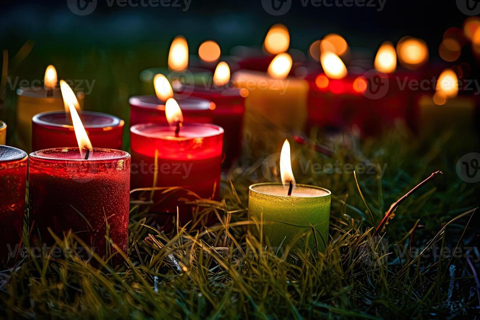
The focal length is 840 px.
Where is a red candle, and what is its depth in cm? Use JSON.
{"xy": [177, 161], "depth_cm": 51.1}
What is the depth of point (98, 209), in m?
0.439
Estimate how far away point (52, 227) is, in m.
0.439
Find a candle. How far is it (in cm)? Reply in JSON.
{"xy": [80, 191], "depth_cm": 43.4}
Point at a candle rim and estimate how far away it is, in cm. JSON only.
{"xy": [85, 125], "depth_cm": 55.7}
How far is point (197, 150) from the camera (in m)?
0.513
